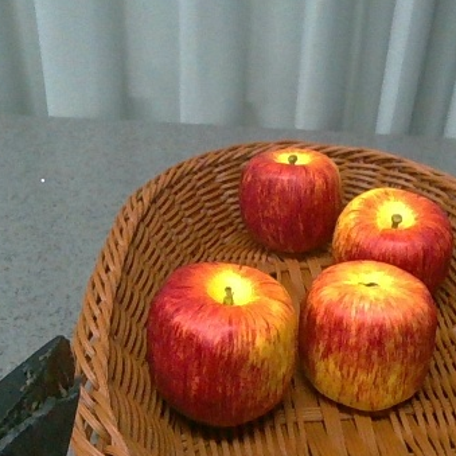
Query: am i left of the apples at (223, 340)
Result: No.
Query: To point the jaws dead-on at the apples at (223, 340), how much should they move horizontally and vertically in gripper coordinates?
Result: Left by 1.5 centimeters; down by 7.7 centimeters.
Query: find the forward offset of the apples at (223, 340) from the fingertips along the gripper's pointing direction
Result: 8.7 centimeters.
